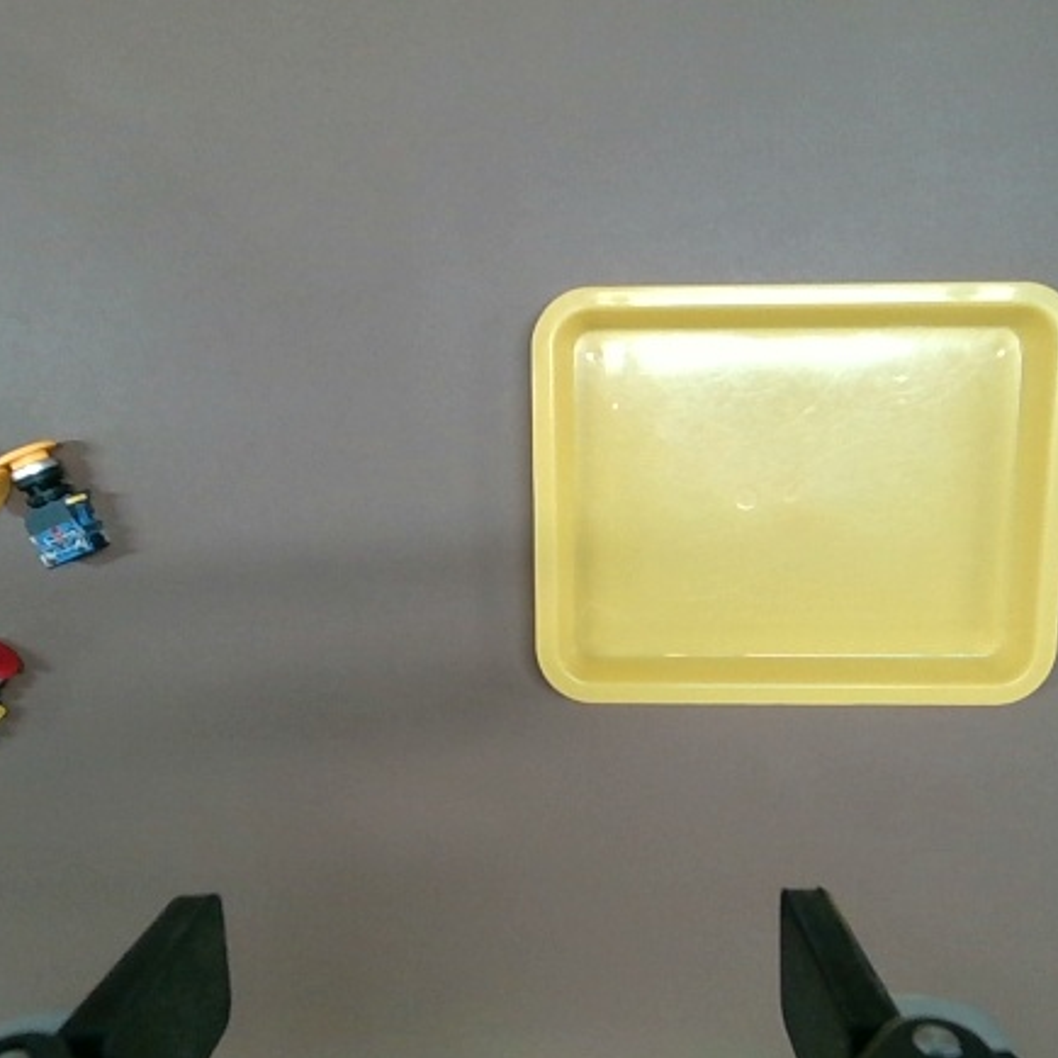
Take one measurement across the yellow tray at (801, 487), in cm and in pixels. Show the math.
Real size ≈ 26.0 cm
Edges: (806, 288), (806, 701)
Size in the image = 701 - 288 = 413 px
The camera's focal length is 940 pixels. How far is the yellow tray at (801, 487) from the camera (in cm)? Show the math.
Distance = focal length × real size / size in the image = 940 × 26.0 / 413 = 59.2 cm
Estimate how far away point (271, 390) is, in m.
0.618
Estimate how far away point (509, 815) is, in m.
0.661
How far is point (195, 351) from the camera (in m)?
0.616
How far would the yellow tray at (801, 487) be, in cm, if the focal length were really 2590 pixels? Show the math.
Distance = focal length × real size / size in the image = 2590 × 26.0 / 413 = 163.1 cm
